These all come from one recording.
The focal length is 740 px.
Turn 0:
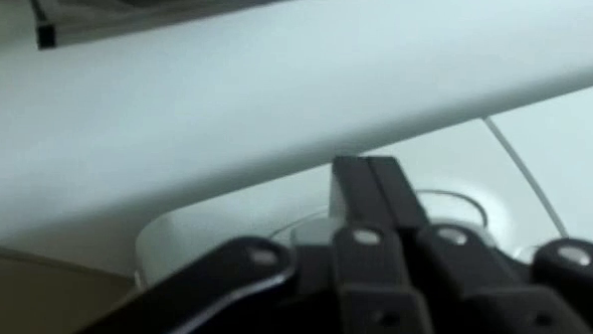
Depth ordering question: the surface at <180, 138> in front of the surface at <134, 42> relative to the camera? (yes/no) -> no
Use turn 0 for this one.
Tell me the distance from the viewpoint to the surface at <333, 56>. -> 19.2 cm
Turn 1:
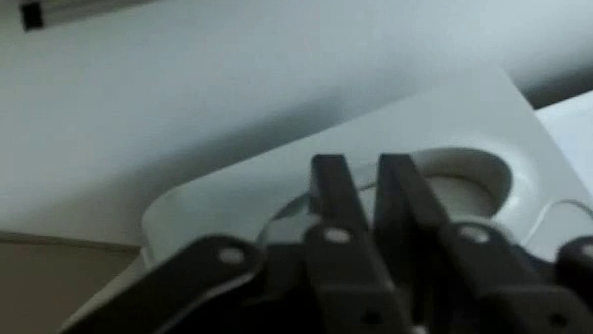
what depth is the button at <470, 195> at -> 18.9 cm
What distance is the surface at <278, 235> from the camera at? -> 17.0 cm
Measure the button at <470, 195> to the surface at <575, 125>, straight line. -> 6.6 cm
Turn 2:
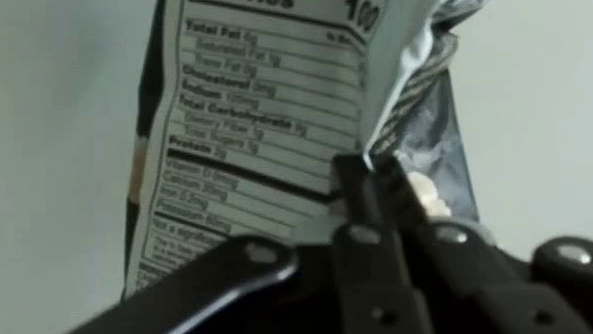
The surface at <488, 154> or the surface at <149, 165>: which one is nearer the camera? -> the surface at <149, 165>
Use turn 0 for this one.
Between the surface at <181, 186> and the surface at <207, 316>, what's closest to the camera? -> the surface at <207, 316>
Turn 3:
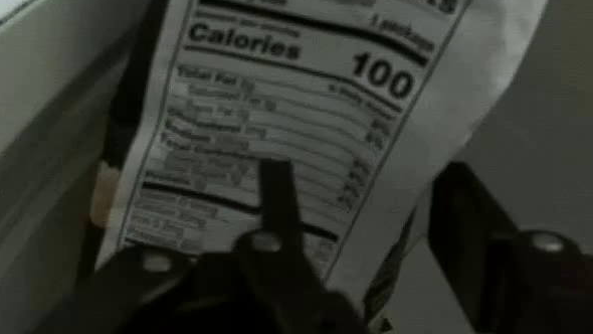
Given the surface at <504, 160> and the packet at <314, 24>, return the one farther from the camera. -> the surface at <504, 160>
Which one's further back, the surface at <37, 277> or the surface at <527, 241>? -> the surface at <37, 277>
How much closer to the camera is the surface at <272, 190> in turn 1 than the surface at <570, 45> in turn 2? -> 14.0 cm
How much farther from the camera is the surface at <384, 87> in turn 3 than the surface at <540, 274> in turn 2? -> 3.4 cm
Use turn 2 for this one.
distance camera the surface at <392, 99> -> 15.4 cm
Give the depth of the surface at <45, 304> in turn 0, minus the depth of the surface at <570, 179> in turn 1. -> 4.5 cm
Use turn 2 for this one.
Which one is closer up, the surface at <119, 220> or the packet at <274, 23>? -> the packet at <274, 23>
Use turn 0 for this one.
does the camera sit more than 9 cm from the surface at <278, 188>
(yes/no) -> yes
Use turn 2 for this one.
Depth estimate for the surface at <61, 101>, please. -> 23.3 cm
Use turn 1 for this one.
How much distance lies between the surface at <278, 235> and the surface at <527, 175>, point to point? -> 6.1 cm
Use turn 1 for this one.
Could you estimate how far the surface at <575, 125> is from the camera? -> 23.5 cm
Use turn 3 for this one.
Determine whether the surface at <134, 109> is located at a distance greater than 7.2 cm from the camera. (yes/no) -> yes
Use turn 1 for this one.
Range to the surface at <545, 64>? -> 25.1 cm
